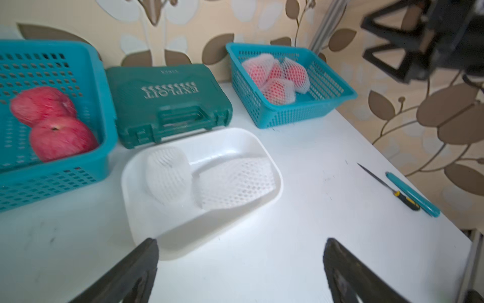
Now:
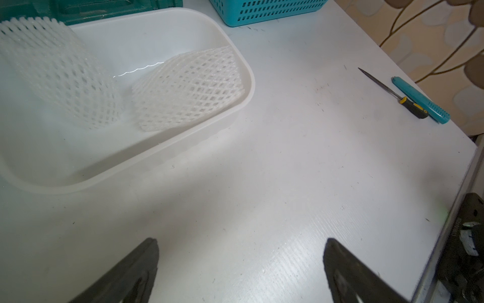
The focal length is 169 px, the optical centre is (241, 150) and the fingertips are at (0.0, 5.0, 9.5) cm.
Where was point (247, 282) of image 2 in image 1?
out of view
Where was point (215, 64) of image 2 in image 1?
[257, 169]
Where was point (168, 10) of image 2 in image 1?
[227, 129]
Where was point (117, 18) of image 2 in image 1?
[198, 136]
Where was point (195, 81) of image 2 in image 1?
[243, 179]
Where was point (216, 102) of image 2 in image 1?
[256, 193]
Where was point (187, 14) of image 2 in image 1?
[239, 131]
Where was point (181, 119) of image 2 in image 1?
[230, 203]
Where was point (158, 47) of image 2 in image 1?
[215, 148]
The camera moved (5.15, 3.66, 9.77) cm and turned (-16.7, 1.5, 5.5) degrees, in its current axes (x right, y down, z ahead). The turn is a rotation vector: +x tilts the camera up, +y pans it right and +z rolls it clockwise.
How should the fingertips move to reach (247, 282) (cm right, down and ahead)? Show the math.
Same point in image 1: out of view, so can't triangulate
Estimated depth ~ 19.1 cm
Right of the camera ~ 0.7 cm
Down from the camera ~ 13.9 cm
Offset = (right, down, depth) - fingertips = (0.7, 13.9, 19.1) - (0.0, 5.0, 9.5) = (0.7, 8.9, 9.6) cm
Would closing now pinch that exact spot? no
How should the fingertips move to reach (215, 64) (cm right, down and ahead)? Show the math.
Same point in image 1: (257, 169)
Lens distortion: small, but non-square pixels can throw off triangulation
Estimated depth ~ 19.9 cm
Right of the camera ~ -3.1 cm
Down from the camera ~ -9.4 cm
Offset = (right, down, depth) - fingertips = (-3.1, -9.4, 19.9) - (0.0, 5.0, 9.5) = (-3.1, -14.4, 10.4) cm
Would closing now pinch that exact spot? no
